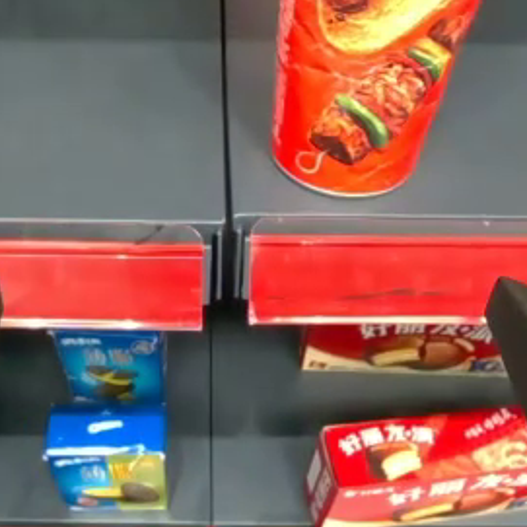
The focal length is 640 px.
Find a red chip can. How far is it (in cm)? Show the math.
Position in the image: (374, 63)
Edge pixels: (277, 74), (446, 82)
Apparent span = sqrt((446 - 277)^2 + (82 - 74)^2) = 169 px
True span ≈ 6.2 cm
Distance from the camera = focal length * true span / apparent span = 640 * 6.2 / 169 = 23.5 cm
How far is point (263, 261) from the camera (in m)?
0.27
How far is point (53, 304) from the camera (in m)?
0.27
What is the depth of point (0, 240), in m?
0.27
